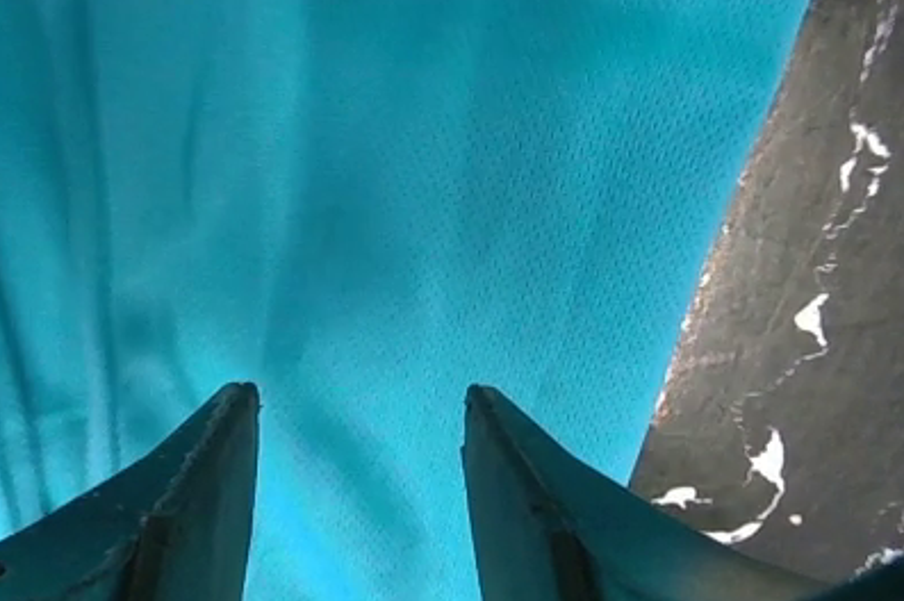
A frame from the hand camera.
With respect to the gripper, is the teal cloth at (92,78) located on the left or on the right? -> left
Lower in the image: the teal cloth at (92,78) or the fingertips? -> the fingertips
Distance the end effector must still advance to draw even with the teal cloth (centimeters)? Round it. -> around 3 centimetres
